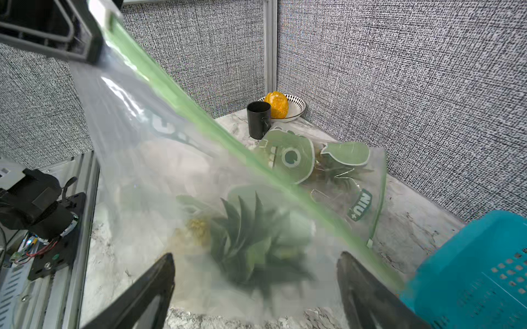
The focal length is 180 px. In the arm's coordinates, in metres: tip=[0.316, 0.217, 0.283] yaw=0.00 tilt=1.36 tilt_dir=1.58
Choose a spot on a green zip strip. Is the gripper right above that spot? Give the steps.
Green zip strip: pixel (118, 39)
Going straight down, the gripper lands: below the picture
Gap right in the picture ≈ -0.067 m
Gap up in the picture ≈ 0.063 m
Picture right, in the arm's axes = (cos(yaw), sin(yaw)) = (cos(0.00), sin(0.00)) = (1.000, 0.000)
Picture up, in the arm's axes = (-sin(yaw), cos(yaw)) = (0.000, 1.000)
Move = gap right * picture right + gap up * picture up = -0.067 * (1.000, 0.000) + 0.063 * (0.000, 1.000) = (-0.067, 0.063) m
Goal = tip + move = (0.316, 0.217) + (-0.067, 0.063) = (0.249, 0.280) m
Length of the move = sqrt((-0.067)^2 + 0.063^2) = 0.092 m
Lined up (within 0.02 m)? 0.092 >= 0.02, so no
